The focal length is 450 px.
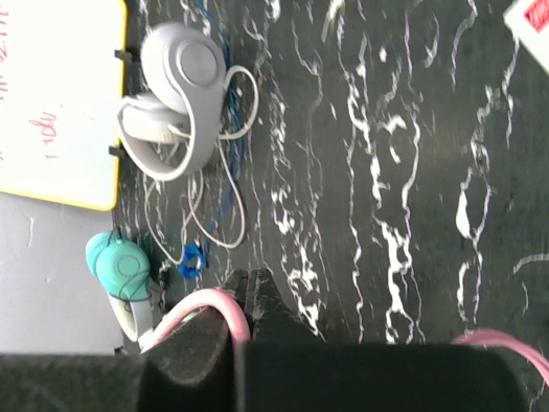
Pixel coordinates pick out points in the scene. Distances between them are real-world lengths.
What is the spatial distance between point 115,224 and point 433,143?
2.382 feet

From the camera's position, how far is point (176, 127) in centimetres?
50.7

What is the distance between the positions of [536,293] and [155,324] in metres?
0.601

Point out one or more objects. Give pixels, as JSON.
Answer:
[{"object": "pink cord", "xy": [197, 305]}]

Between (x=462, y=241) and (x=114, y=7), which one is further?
(x=114, y=7)

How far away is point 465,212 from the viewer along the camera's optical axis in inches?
10.56

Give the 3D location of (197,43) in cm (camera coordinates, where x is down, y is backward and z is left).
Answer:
(-15.8, -44.8, 7.5)

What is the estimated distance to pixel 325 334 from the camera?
382 mm

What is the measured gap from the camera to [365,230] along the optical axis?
1.103 ft

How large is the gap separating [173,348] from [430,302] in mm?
247

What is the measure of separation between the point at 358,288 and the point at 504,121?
16.0cm

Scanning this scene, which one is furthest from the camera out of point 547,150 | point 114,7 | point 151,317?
point 151,317

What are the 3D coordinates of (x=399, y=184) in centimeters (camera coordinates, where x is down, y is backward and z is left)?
(-1.4, -30.7, -8.5)

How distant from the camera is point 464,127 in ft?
0.868

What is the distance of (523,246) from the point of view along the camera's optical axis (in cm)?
24.1

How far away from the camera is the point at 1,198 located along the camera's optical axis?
2.650ft

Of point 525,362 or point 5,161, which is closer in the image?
point 525,362

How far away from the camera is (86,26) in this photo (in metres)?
0.667
